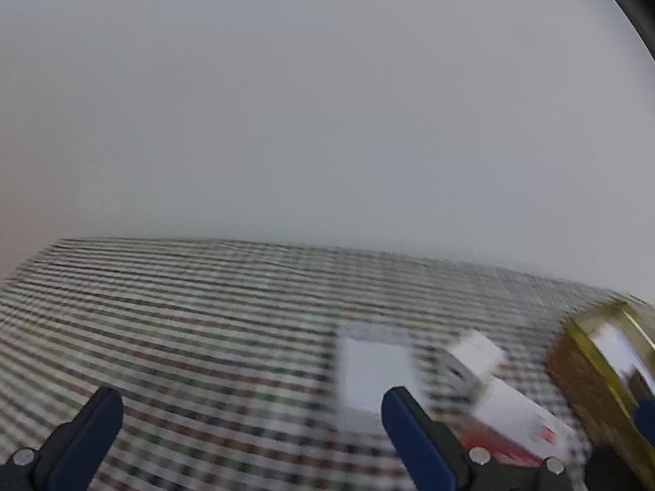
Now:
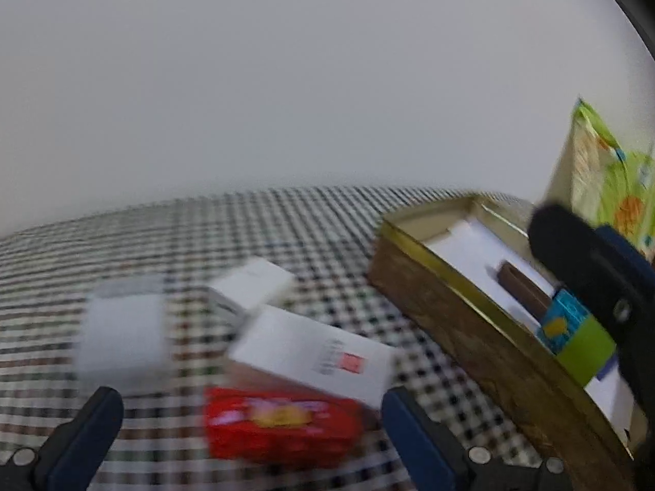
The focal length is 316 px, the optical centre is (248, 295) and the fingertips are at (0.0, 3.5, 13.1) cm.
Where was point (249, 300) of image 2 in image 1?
[477, 369]
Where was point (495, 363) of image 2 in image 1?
[622, 452]
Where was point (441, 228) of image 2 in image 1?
[591, 328]
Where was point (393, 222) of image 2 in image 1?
[577, 323]
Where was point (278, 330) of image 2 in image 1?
[504, 400]
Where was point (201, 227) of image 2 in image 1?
[414, 287]
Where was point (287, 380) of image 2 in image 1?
[512, 442]
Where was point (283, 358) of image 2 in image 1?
[509, 424]
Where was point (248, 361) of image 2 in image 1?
[487, 423]
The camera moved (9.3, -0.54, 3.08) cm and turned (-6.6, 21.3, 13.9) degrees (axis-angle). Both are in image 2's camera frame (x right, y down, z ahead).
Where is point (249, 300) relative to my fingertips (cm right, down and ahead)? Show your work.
In image 1: (477, 369)
Lens distortion: too large to triangulate
Depth by eye ≈ 19.7 cm
Right of the camera = (x - centre x) * depth / focal length = (249 - 248) * 19.7 / 316 = 0.1 cm
Down from the camera = (y - centre y) * depth / focal length = (300 - 295) * 19.7 / 316 = 0.3 cm
Offset = (right, down, depth) - fingertips = (0.1, 0.3, 19.7) - (0.0, 3.5, 13.1) = (0.1, -3.2, 6.6) cm
Between the fingers? no
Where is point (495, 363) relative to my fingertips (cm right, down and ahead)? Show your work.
In image 1: (622, 452)
Lens distortion: too large to triangulate
Depth by eye ≈ 14.8 cm
Right of the camera ≈ 15.3 cm
Down from the camera ≈ 4.2 cm
Offset = (right, down, depth) - fingertips = (15.3, 4.2, 14.8) - (0.0, 3.5, 13.1) = (15.3, 0.7, 1.7) cm
Between the fingers? no
